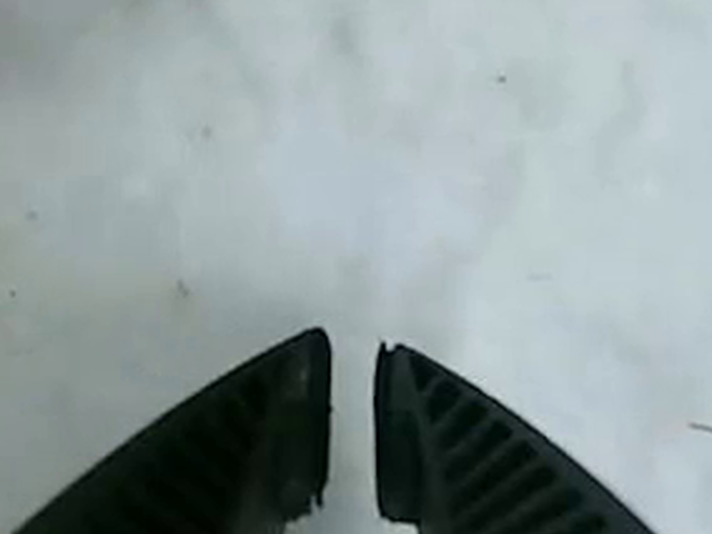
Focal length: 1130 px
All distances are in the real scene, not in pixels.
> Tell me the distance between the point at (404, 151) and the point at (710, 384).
roughly 4.5 centimetres
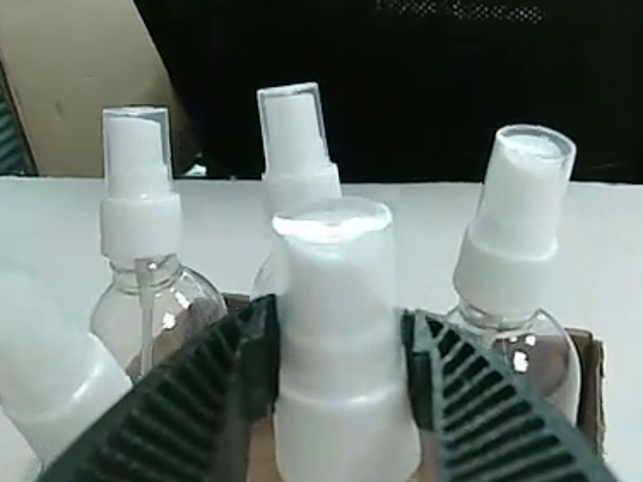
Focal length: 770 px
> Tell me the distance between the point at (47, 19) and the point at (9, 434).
roughly 105.9 centimetres
